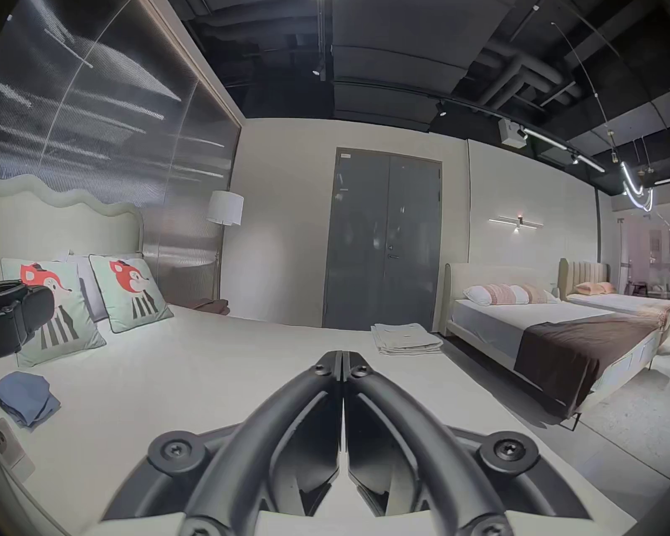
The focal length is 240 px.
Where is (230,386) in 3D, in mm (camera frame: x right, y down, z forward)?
(-318, 362, 627)

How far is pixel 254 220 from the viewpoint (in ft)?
9.388

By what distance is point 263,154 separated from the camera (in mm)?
2839

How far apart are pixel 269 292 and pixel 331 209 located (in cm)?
127.8

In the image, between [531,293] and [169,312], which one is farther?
[531,293]

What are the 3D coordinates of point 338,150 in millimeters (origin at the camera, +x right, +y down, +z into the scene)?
(36, -1521, 2833)

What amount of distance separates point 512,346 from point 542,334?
0.325 metres

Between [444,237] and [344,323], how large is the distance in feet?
5.557

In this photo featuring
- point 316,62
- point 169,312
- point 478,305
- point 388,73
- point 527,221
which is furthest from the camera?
point 527,221

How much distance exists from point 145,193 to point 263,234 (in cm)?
159.0

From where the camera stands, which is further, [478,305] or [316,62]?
[316,62]

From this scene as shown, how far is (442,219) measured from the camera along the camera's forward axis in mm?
2854

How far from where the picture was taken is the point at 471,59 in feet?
4.326

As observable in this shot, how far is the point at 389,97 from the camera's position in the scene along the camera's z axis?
7.238 ft

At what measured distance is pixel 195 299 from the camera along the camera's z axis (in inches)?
90.44

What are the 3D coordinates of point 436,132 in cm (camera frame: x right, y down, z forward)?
(144.4, -192.9, 281.7)

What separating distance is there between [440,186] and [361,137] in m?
1.245

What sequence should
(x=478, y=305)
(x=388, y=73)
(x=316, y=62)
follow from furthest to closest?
(x=316, y=62) > (x=478, y=305) > (x=388, y=73)

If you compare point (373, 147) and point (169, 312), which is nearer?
point (169, 312)

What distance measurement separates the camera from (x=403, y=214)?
9.375 feet

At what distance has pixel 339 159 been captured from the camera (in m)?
2.835

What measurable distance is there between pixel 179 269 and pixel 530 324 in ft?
10.085

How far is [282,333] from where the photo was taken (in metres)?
1.178
